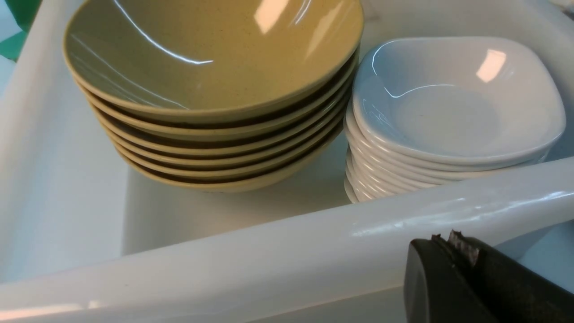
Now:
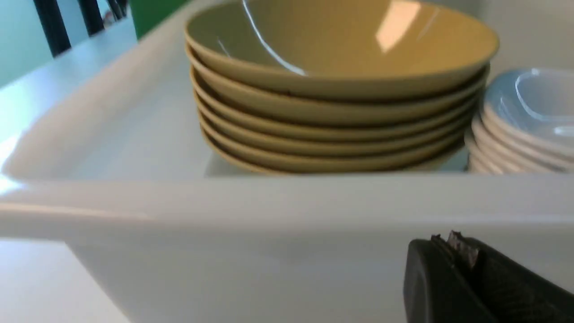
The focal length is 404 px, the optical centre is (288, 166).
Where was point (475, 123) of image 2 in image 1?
[348, 114]
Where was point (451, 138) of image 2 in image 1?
[334, 126]
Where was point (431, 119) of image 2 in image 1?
[313, 120]
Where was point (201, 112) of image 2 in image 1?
[109, 130]
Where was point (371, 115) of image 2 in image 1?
[262, 132]
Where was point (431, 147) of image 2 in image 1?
[318, 139]
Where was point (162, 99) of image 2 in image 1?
[67, 123]
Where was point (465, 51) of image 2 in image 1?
[340, 29]
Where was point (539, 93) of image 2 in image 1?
[401, 70]
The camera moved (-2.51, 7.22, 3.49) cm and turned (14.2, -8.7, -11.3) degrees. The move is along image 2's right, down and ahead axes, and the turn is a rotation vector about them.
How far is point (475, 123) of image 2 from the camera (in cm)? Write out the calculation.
Match in image 1: (348, 114)
Lens distortion: small
With the camera's turn undone = (348, 114) rotated by (-14.2, 8.7, 11.3) degrees = (412, 234)
Disparity in y = 234 - 123 = 111 px
Pixels from centre = 234 - 166 = 68 px
Depth = (focal length · move down - pixels from centre · move ahead) / disparity = (404 · 7.22 - 68 · 3.49) / 111 = (2916.88 - 237.32) / 111 = 2679.56 / 111 = 24.1 cm
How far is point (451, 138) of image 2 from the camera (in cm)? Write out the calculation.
Match in image 1: (334, 126)
Lens distortion: small
With the camera's turn undone = (334, 126) rotated by (-14.2, 8.7, 11.3) degrees = (396, 243)
Disparity in y = 243 - 138 = 105 px
Pixels from centre = 243 - 166 = 77 px
Depth = (focal length · move down - pixels from centre · move ahead) / disparity = (404 · 7.22 - 77 · 3.49) / 105 = (2916.88 - 268.73) / 105 = 2648.15 / 105 = 25.2 cm
